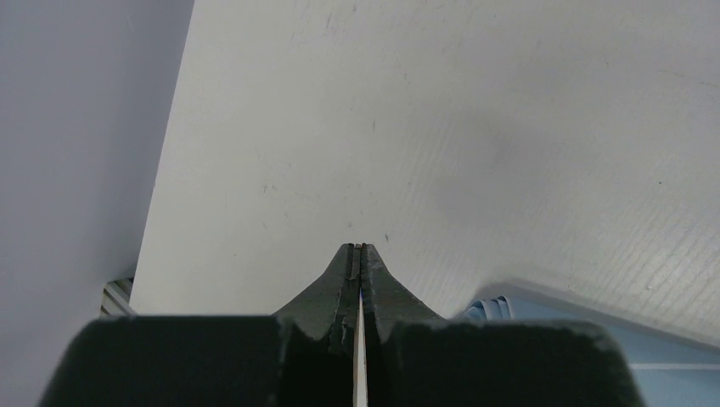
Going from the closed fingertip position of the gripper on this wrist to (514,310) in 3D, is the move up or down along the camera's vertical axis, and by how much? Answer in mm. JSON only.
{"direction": "down", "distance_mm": 62}

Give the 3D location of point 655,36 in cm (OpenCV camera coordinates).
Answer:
(16.6, -9.2, 21.2)

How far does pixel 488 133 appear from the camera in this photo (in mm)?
260

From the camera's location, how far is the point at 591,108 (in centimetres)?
23.0

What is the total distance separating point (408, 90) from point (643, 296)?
21.1cm

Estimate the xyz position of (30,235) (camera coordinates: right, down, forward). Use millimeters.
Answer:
(-389, 47, 397)

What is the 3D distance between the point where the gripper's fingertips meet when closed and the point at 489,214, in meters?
0.143

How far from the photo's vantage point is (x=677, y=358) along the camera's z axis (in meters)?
0.212

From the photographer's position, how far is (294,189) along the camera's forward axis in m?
0.344

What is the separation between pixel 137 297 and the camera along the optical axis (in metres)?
0.474

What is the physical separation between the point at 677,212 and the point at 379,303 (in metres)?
0.220

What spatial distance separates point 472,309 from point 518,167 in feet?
0.356

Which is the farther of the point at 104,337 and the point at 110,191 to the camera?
the point at 110,191

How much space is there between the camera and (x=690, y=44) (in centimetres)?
20.5

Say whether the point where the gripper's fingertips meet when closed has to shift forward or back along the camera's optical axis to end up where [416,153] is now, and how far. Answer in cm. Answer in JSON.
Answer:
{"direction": "forward", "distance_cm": 13.6}

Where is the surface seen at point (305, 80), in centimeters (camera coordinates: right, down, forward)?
(-6.0, -10.4, 32.8)

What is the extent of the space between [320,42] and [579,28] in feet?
0.652

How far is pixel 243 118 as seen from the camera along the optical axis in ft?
1.201

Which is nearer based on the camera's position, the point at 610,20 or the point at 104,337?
the point at 104,337

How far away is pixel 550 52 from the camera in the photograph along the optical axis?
23.8 centimetres

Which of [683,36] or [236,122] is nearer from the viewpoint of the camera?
[683,36]

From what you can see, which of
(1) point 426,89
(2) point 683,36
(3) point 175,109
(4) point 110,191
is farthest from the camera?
(4) point 110,191

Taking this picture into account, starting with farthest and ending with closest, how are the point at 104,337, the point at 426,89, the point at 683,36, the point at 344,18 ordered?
1. the point at 344,18
2. the point at 426,89
3. the point at 683,36
4. the point at 104,337

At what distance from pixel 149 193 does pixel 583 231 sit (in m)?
0.524

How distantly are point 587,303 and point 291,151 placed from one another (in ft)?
0.875

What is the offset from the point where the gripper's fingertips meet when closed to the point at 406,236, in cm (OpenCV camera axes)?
(3.0, 1.5, 14.6)

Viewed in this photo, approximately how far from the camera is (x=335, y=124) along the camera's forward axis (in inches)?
12.51
